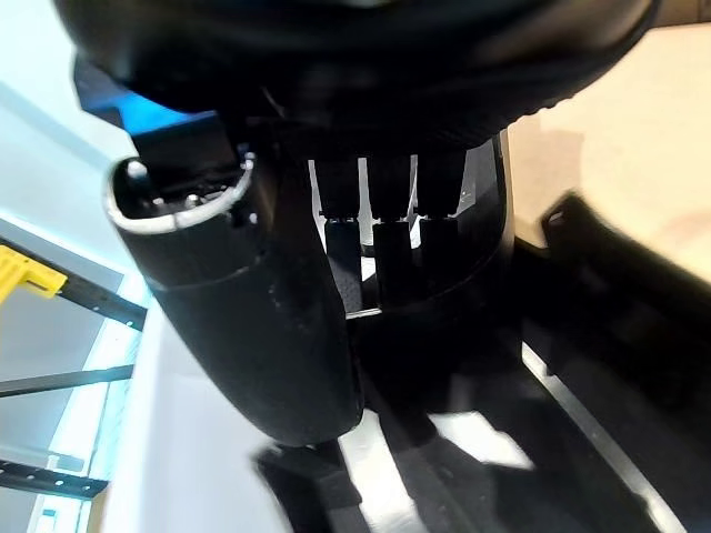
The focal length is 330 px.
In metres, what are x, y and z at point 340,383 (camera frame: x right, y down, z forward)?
(-0.003, 0.025, 0.079)

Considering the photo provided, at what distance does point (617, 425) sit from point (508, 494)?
43 millimetres

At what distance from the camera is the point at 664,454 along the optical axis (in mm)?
100

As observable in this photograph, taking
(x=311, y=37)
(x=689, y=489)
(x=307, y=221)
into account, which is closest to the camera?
(x=311, y=37)

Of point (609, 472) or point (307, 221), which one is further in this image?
point (609, 472)

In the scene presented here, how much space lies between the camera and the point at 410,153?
0.07 meters

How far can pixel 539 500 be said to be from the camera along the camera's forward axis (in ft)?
0.36

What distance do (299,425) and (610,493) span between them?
0.10 m

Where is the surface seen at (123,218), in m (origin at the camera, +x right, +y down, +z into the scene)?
(-0.032, -0.008, 0.047)

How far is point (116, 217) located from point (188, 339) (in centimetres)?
2.5

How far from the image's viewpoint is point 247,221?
0.05m

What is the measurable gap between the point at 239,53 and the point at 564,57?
4.3cm

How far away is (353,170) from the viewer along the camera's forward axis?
0.12 m

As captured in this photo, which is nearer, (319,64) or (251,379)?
(319,64)

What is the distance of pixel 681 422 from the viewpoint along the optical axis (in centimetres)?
10.3

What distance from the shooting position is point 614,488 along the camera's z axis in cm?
10.3

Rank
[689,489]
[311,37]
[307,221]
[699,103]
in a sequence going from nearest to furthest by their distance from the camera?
[311,37], [307,221], [689,489], [699,103]

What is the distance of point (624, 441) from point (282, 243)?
0.13m

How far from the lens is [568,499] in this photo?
0.351 feet

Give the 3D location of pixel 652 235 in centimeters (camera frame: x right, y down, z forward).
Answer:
(12.3, -1.7, 13.7)

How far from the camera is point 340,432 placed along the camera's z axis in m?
0.09

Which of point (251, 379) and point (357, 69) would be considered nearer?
point (357, 69)
